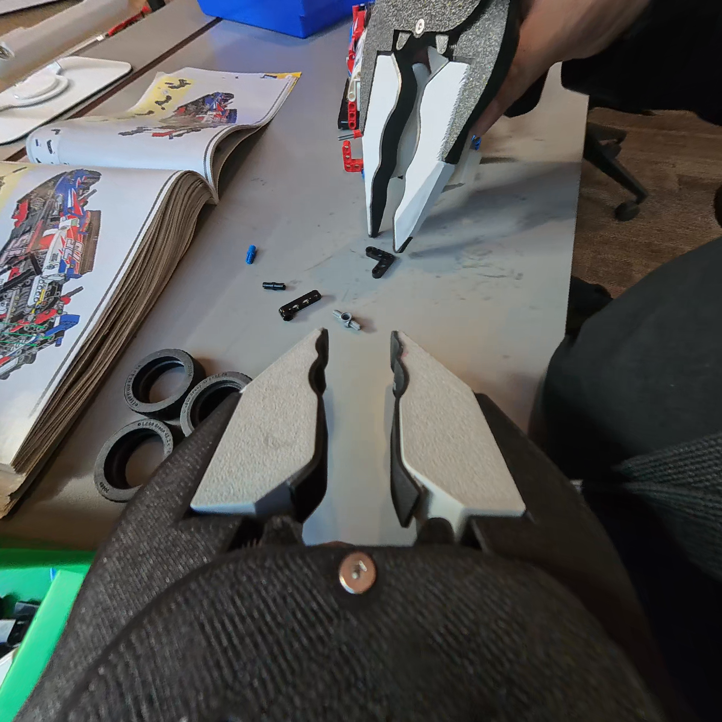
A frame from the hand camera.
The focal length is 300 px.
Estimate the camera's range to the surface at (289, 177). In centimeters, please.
29.0 cm.
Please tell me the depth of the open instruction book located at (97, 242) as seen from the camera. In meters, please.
0.217 m.
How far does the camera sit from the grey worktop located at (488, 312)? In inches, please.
7.9 in.
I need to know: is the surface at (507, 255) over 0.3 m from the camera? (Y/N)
N.
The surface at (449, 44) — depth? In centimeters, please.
15.3 cm.
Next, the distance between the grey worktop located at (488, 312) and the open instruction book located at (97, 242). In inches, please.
11.0 in.
